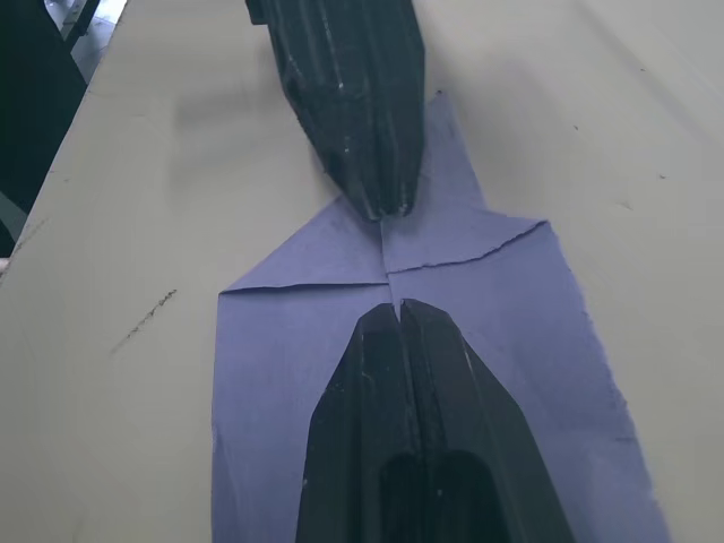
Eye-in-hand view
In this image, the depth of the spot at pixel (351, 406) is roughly 6.6 cm.
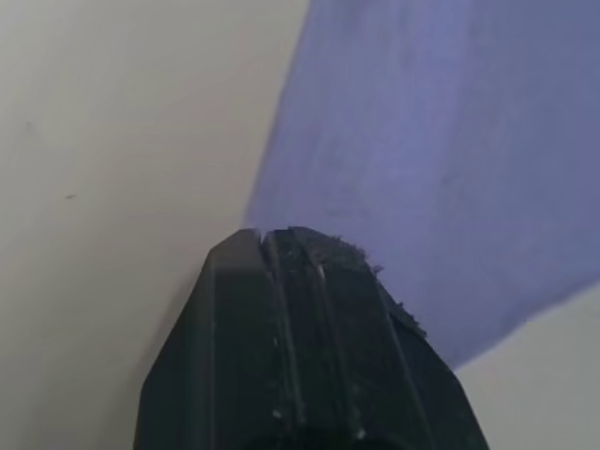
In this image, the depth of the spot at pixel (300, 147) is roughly 10.9 cm.
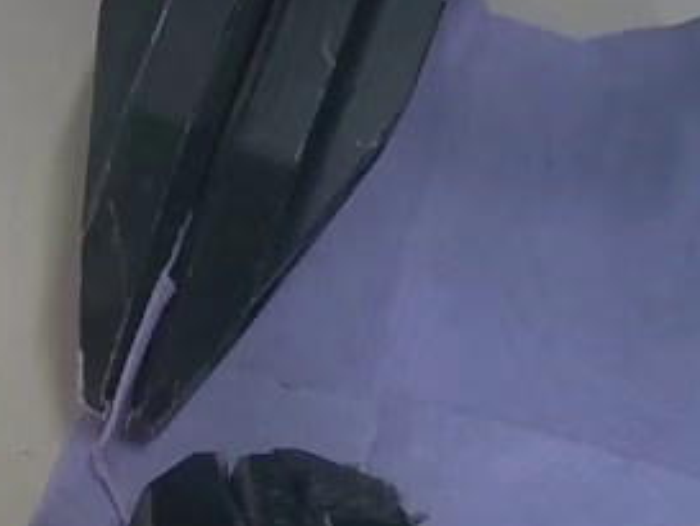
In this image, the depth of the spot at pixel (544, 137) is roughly 14.0 cm.
